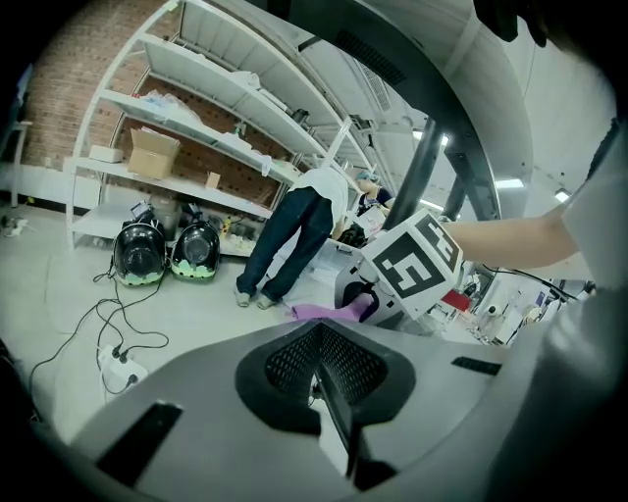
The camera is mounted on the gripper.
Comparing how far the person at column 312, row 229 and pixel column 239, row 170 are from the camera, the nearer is the person at column 312, row 229.
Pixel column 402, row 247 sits 113 mm from the camera.
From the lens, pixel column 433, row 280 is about 98 mm away.
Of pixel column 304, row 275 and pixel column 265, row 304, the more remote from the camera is pixel column 304, row 275.
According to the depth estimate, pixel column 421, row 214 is 123 mm from the camera.
